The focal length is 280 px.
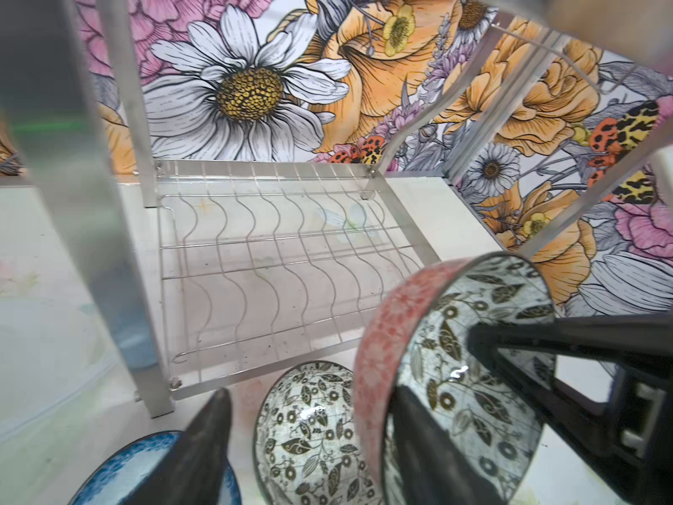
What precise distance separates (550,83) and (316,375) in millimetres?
708

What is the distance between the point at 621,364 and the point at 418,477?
0.101m

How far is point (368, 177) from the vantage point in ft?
1.698

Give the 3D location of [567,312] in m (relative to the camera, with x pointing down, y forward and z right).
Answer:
(0.116, 0.640, 0.479)

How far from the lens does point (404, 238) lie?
0.490 metres

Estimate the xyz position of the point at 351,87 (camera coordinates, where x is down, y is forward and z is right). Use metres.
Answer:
(-0.270, 0.491, 0.024)

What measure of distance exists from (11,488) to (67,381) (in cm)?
7.4

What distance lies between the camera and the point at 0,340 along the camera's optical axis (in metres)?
0.248

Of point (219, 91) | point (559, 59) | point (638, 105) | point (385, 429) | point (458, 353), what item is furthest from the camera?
point (559, 59)

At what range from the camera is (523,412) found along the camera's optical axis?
0.522 ft

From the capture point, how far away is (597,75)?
0.550 m

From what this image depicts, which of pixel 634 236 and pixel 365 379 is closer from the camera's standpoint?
pixel 365 379

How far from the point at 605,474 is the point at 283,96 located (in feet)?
1.627

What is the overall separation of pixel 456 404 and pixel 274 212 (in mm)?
332

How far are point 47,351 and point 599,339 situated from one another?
41.6cm

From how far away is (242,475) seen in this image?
0.865 feet

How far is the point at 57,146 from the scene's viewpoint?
0.070 m

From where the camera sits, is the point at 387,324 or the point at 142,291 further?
the point at 142,291

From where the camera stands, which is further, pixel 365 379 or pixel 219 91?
pixel 219 91

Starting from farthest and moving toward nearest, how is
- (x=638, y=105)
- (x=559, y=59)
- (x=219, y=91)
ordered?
(x=559, y=59)
(x=638, y=105)
(x=219, y=91)

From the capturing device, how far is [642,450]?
12.3 cm

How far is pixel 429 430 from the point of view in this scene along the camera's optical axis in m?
0.078

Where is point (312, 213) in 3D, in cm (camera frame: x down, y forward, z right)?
(-5.8, 43.9, -4.0)
